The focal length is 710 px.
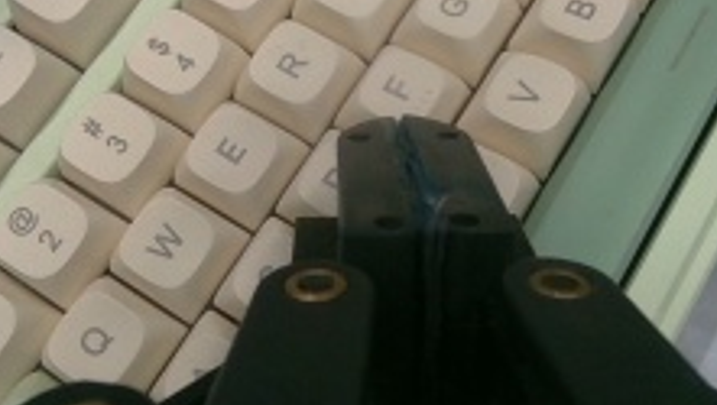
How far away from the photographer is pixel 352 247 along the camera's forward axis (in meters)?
0.08

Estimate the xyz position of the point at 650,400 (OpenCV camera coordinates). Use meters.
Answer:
(0.025, 0.017, 0.060)

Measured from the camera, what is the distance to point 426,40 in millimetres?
123

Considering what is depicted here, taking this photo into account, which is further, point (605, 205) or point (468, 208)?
point (605, 205)

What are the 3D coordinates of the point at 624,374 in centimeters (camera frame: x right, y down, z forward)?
(2.4, 1.6, 6.4)

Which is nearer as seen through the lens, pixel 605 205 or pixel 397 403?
pixel 397 403

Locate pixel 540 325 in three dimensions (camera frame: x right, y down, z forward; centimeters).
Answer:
(1.8, 1.3, 7.1)

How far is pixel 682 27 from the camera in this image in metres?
0.12

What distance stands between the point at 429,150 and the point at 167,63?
0.173 feet

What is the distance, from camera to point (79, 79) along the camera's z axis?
0.13 metres

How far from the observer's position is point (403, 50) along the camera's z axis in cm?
12.3

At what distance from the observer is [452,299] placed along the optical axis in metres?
0.08

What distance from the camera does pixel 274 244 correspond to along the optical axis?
11.4 centimetres

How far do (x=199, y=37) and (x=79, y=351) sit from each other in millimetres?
57

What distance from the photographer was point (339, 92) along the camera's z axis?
0.407 ft

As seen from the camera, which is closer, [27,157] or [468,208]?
[468,208]

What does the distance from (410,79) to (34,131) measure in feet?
0.23

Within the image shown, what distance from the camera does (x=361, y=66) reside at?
0.415 feet

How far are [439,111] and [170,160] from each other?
0.153 ft

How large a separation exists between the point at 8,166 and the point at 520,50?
9.3 cm
